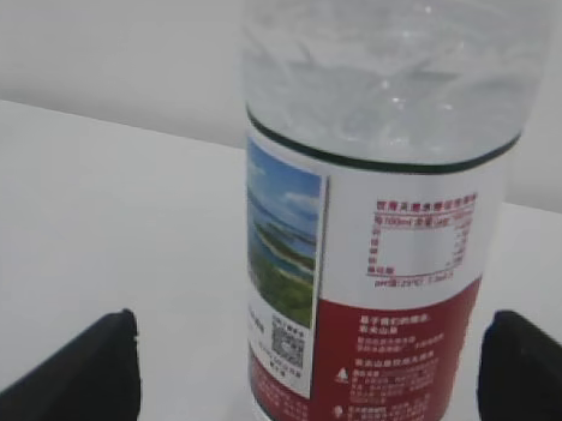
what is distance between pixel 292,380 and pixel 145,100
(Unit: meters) 0.274
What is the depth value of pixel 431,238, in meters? 0.115
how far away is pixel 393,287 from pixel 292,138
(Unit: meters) 0.039
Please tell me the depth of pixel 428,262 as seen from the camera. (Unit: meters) 0.119
